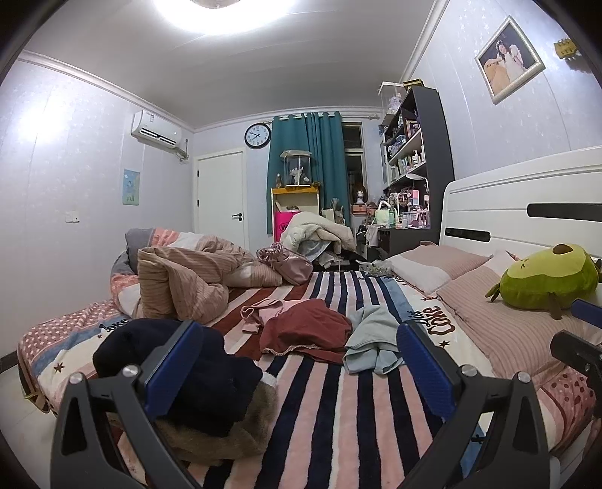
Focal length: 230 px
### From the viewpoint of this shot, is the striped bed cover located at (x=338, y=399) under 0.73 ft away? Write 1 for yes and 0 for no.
0

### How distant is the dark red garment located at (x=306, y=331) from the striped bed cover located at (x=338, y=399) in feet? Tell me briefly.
Close to 0.7 ft.

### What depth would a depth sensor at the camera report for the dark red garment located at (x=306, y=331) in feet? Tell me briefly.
Around 1.9 ft.

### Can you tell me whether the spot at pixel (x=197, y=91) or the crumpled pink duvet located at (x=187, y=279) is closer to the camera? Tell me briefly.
The crumpled pink duvet located at (x=187, y=279), I think.

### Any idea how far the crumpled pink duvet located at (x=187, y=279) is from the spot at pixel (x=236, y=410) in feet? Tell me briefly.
My estimate is 1.8 ft.

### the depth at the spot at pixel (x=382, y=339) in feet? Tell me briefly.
Looks like 1.7 ft.

